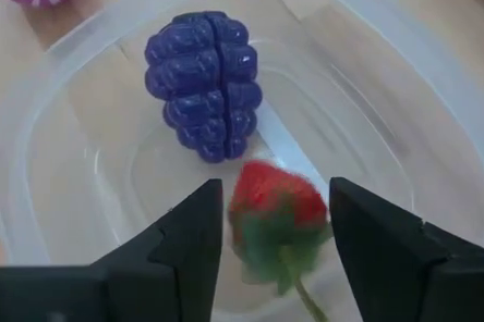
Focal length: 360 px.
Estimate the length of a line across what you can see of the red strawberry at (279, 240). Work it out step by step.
Physical span: about 2.8 cm
Edge pixels: (233, 238), (324, 243)
Span in the image = sqrt((324 - 233)^2 + (243 - 238)^2) = 91 px
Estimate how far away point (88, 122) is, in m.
0.188
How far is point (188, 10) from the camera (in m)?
0.205
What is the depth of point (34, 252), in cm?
16.9
